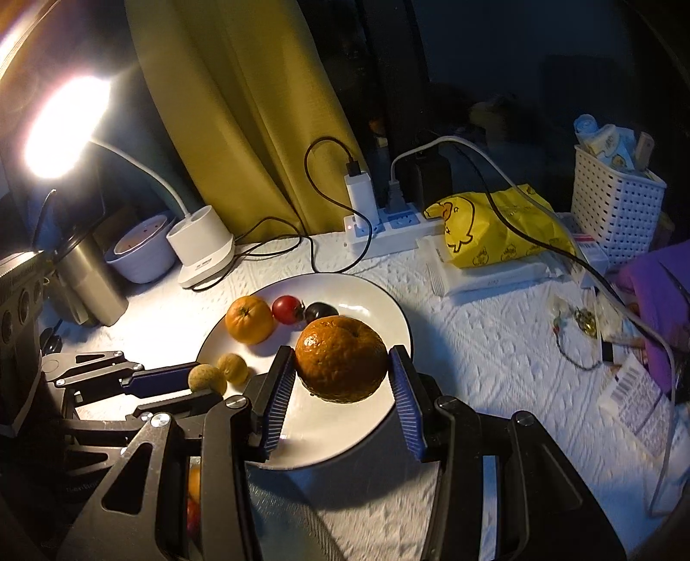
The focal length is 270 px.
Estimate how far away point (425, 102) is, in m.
0.275
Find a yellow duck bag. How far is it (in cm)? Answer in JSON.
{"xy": [478, 238], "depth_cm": 20.0}
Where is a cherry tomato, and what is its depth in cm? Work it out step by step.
Location: (288, 310)
Edge pixels: (288, 295), (288, 324)
Apparent size = 324 - 295 = 29 px
Physical size ≈ 2.6 cm
Distance from the camera = focal length · physical size / apparent size = 270 · 2.6 / 29 = 24.2 cm
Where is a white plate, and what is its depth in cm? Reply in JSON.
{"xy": [319, 429], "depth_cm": 15.9}
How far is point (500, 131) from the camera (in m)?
0.307
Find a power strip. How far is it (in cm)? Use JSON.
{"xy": [399, 230], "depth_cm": 28.8}
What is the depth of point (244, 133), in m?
0.275
